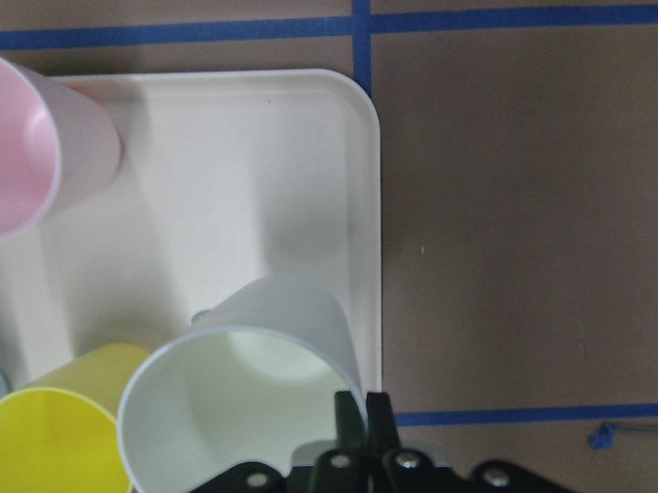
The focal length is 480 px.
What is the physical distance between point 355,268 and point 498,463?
0.187 m

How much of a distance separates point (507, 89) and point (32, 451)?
325mm

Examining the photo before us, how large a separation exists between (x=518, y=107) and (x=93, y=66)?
0.788 ft

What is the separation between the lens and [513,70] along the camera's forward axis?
0.268 meters

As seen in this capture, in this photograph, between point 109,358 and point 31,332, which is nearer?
point 109,358

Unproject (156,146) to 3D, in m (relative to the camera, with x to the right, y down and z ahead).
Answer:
(-0.099, -0.057, 0.276)

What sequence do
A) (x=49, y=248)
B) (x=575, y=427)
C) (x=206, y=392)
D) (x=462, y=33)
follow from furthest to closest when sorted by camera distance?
(x=575, y=427) > (x=49, y=248) > (x=462, y=33) > (x=206, y=392)

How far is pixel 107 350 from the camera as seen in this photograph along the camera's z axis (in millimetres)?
279

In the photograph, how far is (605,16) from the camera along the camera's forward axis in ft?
0.858

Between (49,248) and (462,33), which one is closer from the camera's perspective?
(462,33)

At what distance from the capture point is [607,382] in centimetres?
30.9

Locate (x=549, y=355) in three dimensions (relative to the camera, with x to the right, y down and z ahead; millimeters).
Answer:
(140, 70, 305)

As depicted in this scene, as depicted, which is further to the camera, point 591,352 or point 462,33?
point 591,352

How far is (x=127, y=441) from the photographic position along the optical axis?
0.497ft

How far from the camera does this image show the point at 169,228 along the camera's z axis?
11.30 inches

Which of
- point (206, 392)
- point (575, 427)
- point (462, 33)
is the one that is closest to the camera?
point (206, 392)

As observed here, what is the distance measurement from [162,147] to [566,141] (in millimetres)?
232

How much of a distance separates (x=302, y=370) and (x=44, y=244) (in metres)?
0.183

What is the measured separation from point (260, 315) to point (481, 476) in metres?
0.083

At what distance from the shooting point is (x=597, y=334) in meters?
0.302

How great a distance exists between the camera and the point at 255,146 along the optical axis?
0.903ft

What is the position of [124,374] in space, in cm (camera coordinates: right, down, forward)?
(-11.0, 6.9, 25.9)

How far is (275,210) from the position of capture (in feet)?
0.931
